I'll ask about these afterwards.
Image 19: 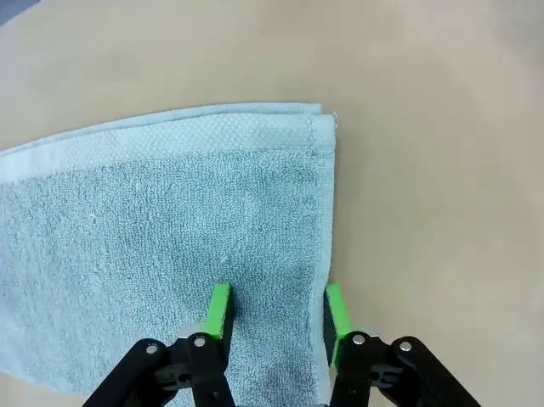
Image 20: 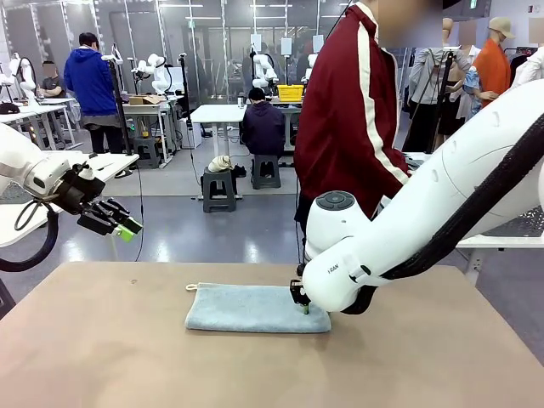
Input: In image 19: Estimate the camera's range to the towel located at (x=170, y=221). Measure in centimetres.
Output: 15.1
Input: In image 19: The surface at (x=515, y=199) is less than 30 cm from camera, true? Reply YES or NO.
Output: YES
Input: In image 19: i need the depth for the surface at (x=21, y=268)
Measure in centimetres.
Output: 16.1
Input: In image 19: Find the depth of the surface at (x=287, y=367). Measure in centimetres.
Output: 15.6
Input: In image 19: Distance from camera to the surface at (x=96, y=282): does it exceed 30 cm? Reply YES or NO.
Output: NO
